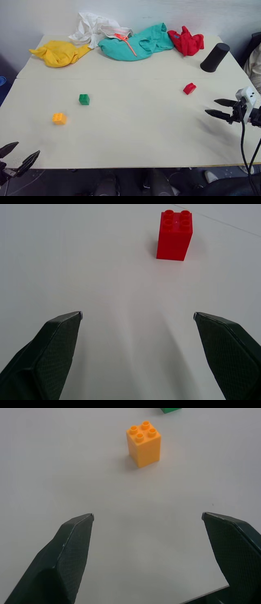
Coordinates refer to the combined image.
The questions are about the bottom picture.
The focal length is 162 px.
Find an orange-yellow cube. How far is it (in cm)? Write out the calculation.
Pixel: (144, 443)
Edge pixels: (137, 425), (152, 462)
Size in the image = sqrt((152 - 137)^2 + (462 - 425)^2) = 40 px
Real size ≈ 4.8 cm
Distance = focal length * real size / size in the image = 162 * 4.8 / 40 = 19.4 cm
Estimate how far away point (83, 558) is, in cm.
8.0
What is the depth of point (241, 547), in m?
0.066
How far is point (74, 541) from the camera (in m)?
0.069
